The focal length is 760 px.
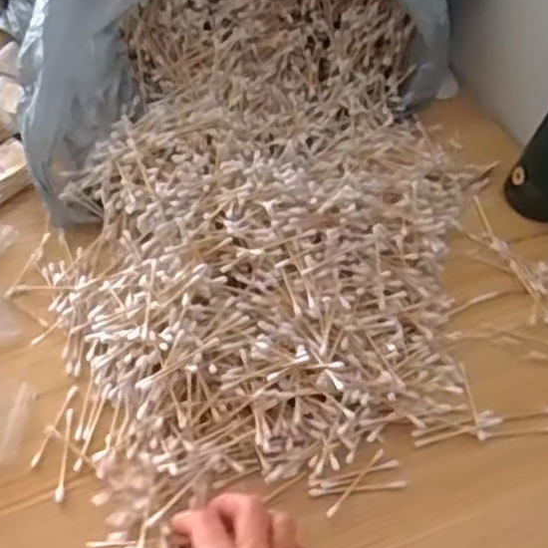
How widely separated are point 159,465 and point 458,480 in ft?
0.686

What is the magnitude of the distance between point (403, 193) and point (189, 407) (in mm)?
277

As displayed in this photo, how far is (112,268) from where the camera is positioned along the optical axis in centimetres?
61.2

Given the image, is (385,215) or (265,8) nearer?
(385,215)

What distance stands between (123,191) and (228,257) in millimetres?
106

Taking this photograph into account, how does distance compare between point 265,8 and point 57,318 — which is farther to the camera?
point 265,8

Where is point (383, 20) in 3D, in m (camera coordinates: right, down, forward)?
(0.107, -0.253, 0.782)

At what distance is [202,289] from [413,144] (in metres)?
0.277

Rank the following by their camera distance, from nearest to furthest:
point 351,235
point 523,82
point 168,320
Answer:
point 168,320, point 351,235, point 523,82

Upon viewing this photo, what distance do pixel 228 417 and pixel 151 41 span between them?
407 millimetres

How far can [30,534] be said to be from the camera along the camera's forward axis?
18.59 inches

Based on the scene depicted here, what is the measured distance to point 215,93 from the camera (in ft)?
2.383

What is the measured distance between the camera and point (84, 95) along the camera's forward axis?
64.0 cm

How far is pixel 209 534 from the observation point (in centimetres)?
44.4

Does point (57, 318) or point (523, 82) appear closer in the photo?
point (57, 318)

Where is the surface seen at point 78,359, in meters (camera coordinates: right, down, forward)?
(-0.147, 0.064, 0.552)

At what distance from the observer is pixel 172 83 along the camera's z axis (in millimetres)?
741

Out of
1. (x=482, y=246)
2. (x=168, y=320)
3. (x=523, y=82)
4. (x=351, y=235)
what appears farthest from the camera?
(x=523, y=82)

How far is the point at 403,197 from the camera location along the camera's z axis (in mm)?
671

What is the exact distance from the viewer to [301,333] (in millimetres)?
562

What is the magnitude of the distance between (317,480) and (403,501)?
0.060m

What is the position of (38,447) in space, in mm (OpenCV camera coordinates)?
(-162, 120, 501)

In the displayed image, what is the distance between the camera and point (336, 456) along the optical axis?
52.8cm
